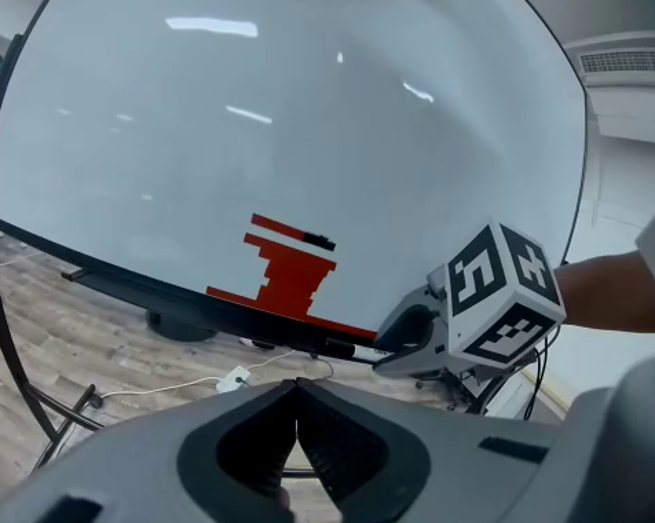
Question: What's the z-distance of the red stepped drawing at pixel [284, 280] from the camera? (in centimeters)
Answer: approximately 22.5 cm

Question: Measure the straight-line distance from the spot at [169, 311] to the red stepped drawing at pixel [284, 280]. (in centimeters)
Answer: approximately 13.0 cm

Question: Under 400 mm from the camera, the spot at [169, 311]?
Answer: yes

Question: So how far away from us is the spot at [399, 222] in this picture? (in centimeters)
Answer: approximately 24.4 cm

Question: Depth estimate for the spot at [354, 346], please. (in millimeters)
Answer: approximately 234 mm

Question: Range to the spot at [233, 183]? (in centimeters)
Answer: approximately 18.4 cm

